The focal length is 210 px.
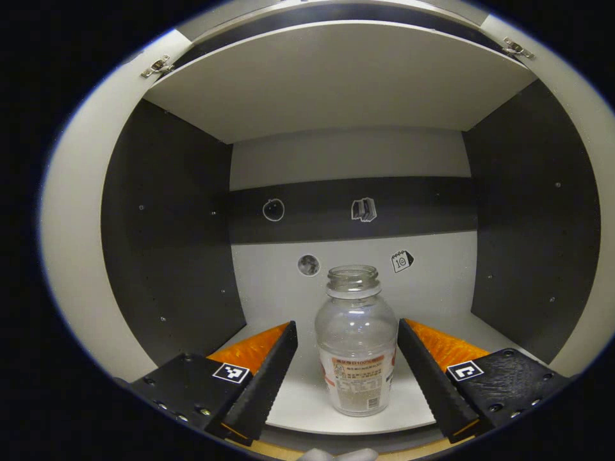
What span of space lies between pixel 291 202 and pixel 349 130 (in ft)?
0.597

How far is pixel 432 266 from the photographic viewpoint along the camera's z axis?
1.062 feet

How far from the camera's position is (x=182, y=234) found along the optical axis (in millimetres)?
241

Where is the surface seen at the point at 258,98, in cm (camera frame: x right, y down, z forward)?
(-7.9, -19.9, 22.1)

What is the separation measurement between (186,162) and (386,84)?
28.9 centimetres

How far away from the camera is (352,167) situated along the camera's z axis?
34.5 centimetres

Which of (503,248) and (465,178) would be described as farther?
(465,178)

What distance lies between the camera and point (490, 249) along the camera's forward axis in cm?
24.1

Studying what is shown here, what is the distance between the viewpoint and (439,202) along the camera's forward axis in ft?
1.055

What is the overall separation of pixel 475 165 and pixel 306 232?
1.117ft

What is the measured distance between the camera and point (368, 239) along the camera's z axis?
342 millimetres

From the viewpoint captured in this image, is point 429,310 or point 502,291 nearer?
point 502,291

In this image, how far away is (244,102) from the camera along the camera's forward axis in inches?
8.82

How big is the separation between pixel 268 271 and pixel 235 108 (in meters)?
0.311

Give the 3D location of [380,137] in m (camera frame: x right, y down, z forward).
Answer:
(0.125, -0.197, 0.332)

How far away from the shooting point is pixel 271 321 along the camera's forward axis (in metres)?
0.377

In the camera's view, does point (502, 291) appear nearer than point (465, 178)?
Yes

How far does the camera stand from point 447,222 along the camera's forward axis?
320 millimetres

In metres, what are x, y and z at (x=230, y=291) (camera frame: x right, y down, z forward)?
(-0.144, 0.122, 0.346)

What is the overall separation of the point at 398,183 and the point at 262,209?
0.247 metres

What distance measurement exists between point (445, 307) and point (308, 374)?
0.304 metres
